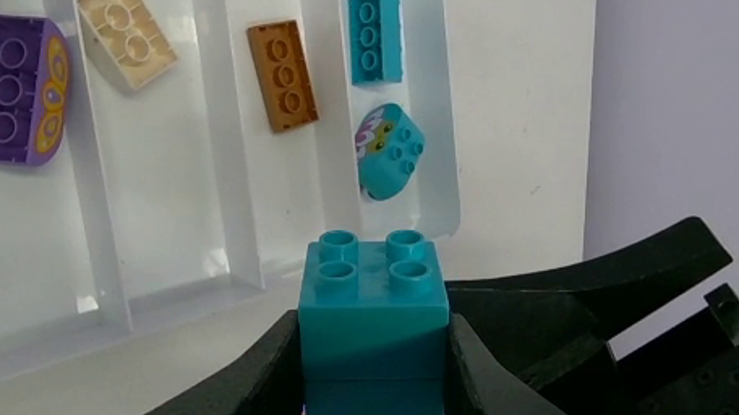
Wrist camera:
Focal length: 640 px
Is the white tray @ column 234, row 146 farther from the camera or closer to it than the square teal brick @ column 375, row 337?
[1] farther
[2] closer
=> 1
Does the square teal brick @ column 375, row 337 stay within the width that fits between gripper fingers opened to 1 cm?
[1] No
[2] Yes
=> 1
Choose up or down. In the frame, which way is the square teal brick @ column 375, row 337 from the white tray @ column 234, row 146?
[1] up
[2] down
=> 2
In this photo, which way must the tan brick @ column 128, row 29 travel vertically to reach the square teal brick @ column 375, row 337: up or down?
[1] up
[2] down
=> 2
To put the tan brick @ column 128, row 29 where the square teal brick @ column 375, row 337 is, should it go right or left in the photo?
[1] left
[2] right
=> 2
